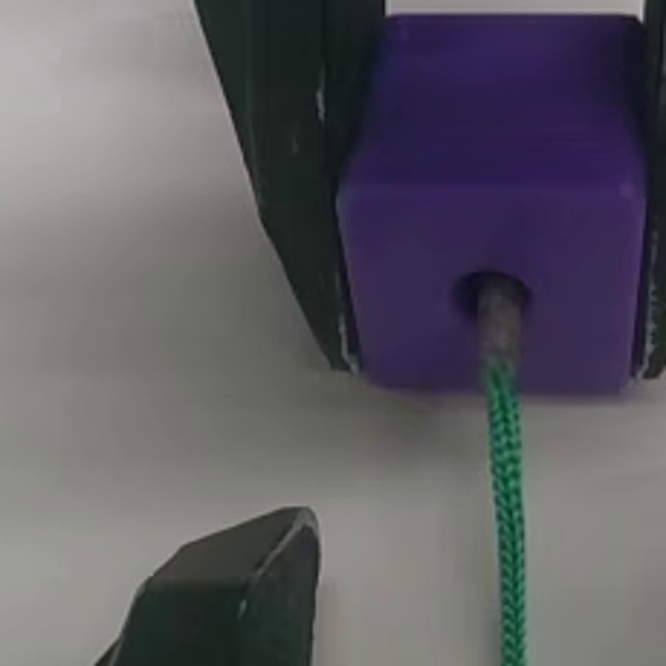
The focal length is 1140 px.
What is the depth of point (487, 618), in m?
0.105
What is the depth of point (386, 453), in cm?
11.7
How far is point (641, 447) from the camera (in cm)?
11.6
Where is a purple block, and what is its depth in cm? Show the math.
Position in the image: (499, 154)
Edge pixels: (340, 204), (644, 204)
Span in pixels = 644 - 340 = 304 px
Physical span: about 2.7 cm
Depth = focal length * physical span / span in pixels = 1140 * 2.7 / 304 = 10.1 cm
